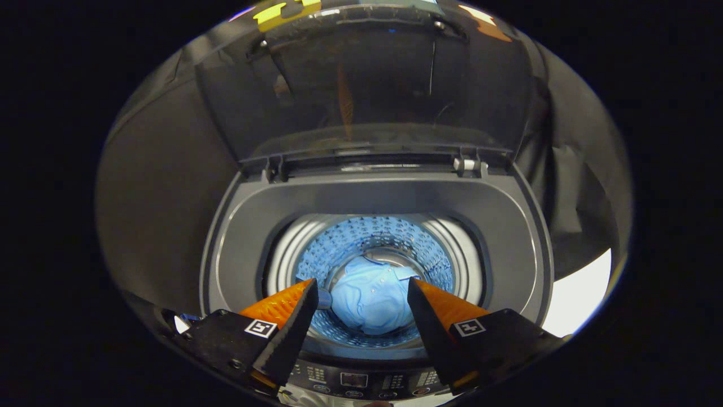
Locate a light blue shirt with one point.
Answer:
[370, 299]

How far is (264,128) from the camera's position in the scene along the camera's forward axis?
181 mm

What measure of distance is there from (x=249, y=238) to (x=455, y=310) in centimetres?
23.2

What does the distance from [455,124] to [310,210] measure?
210mm

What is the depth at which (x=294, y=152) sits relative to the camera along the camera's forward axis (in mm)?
189

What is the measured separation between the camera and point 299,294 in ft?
0.378

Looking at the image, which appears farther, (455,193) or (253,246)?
(253,246)

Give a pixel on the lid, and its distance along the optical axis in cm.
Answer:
[367,85], 14.0 cm

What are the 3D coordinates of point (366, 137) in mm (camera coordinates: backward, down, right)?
(-190, -93, -1)

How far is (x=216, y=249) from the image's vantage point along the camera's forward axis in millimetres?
164

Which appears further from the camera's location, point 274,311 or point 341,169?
point 341,169

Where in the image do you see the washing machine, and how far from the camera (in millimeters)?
(237, 237), 181 millimeters

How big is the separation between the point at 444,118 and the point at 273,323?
0.783 feet

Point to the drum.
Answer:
(333,249)

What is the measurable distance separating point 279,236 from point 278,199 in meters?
0.067

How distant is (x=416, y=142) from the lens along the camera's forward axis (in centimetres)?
18.7

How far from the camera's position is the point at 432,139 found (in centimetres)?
18.1

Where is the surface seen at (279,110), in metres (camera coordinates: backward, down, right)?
(-0.165, -0.133, -0.101)

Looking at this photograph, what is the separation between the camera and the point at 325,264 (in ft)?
0.744

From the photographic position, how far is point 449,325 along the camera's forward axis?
0.236 ft

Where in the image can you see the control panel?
(353, 381)
